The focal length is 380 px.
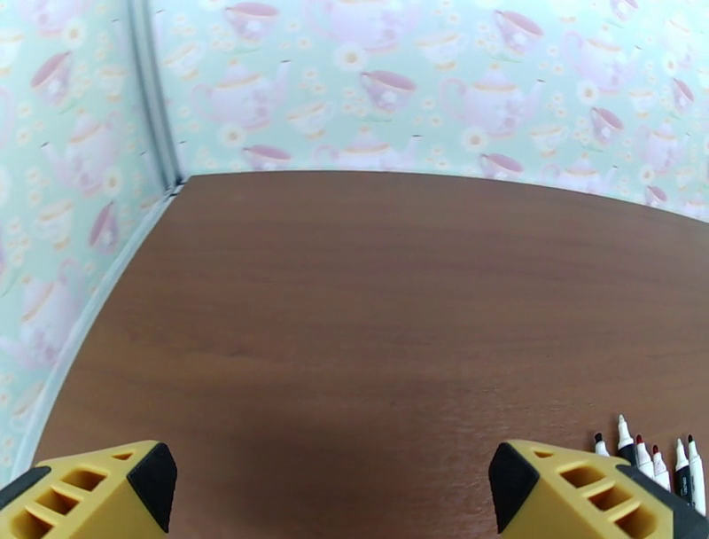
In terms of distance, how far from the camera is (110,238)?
0.379m

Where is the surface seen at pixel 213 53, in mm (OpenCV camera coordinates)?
(-152, -281, 374)

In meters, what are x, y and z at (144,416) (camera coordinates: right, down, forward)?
(-0.131, 0.091, 0.217)

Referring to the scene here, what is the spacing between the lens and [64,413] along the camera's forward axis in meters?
0.209

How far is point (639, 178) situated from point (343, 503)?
2.003 ft

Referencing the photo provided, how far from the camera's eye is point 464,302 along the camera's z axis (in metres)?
0.284

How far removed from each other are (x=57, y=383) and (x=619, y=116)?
29.40 inches

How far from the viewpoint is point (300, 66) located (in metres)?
0.388

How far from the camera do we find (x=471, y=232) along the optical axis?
0.350 meters

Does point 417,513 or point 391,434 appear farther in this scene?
point 391,434

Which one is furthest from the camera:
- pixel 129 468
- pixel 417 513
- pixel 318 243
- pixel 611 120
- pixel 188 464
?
pixel 611 120

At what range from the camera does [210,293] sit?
299 millimetres

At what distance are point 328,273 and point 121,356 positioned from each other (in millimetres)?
184

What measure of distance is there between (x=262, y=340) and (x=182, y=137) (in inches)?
13.72

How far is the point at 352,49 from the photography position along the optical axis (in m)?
0.369

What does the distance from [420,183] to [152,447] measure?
403 mm

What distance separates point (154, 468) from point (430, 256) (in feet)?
0.945

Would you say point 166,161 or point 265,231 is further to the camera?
point 166,161

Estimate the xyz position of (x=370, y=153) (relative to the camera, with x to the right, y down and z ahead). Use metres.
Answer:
(0.044, -0.165, 0.463)

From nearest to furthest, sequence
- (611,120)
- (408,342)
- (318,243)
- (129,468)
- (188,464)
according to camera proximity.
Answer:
(129,468) → (188,464) → (408,342) → (318,243) → (611,120)

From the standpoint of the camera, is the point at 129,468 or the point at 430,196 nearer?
the point at 129,468

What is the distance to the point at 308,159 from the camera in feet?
1.560

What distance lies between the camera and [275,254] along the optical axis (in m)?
0.333
